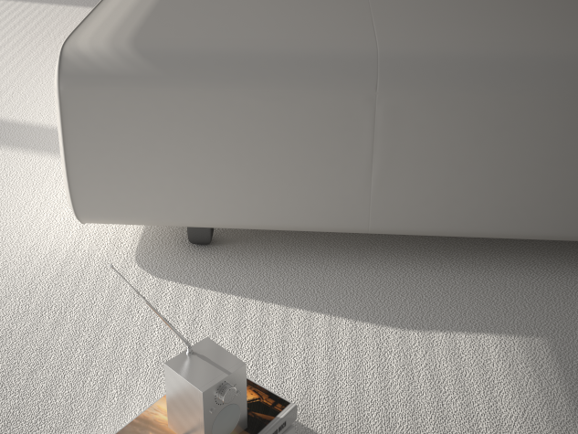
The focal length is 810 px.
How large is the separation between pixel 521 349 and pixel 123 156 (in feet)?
2.98

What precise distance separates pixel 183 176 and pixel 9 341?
50cm

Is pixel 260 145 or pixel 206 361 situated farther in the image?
pixel 260 145

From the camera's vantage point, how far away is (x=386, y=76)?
1.64 m

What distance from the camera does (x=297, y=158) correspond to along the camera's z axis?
1729 mm

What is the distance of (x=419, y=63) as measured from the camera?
1.64 meters

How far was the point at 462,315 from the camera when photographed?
5.73ft

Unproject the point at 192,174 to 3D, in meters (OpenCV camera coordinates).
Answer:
(-0.21, -0.09, 1.76)

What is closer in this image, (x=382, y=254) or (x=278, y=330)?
(x=278, y=330)

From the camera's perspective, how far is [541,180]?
1733mm

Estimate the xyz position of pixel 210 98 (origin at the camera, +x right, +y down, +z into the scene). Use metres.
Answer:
(-0.16, -0.25, 1.67)

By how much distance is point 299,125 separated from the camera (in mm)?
1691

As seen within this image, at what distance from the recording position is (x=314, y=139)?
171 cm

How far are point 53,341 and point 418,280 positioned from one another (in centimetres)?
80

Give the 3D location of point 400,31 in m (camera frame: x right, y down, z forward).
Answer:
(0.24, -0.40, 1.75)

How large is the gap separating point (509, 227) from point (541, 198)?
0.09 metres

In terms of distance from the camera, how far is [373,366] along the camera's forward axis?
5.26 ft

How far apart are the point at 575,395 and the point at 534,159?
0.47 m

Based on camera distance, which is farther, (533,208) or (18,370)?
(533,208)

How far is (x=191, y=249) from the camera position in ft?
6.37

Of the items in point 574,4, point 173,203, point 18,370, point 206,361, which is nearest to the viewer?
point 206,361

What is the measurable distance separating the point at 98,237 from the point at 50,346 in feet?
1.36

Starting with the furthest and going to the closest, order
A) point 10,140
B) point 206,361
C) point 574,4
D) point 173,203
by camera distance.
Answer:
point 10,140, point 574,4, point 173,203, point 206,361
